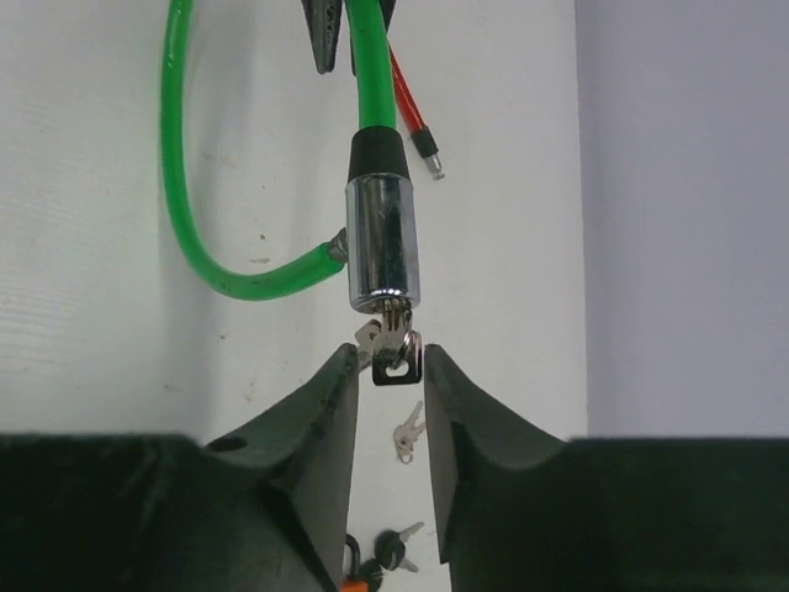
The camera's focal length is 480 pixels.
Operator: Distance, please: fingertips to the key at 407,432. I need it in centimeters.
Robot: About 25.8 centimetres from the key at 407,432.
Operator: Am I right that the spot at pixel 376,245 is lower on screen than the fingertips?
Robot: No.
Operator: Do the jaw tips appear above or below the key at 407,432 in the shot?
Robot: In the shot, the jaw tips are above the key at 407,432.
